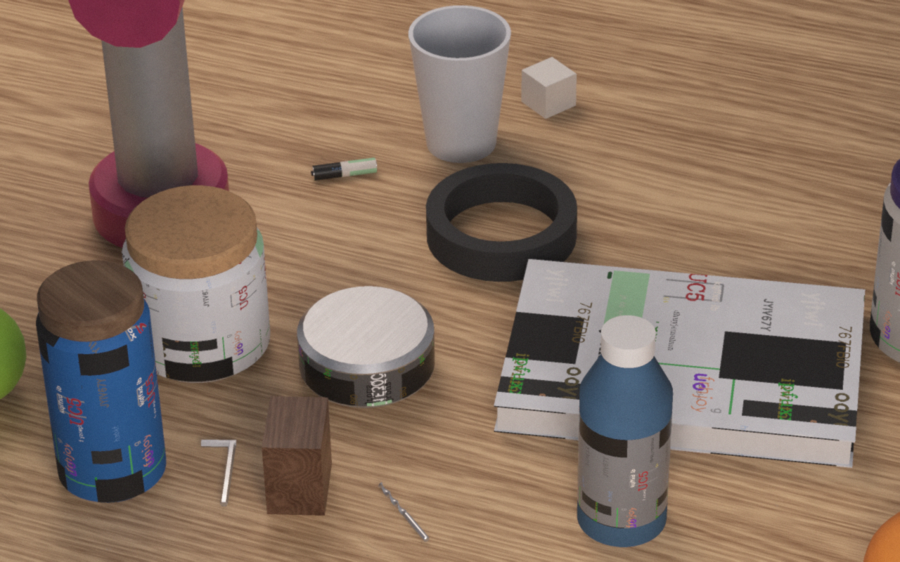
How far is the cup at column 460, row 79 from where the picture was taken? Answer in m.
~1.72 m
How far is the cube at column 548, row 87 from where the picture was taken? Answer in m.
~1.80 m
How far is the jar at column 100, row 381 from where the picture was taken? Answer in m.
~1.44 m
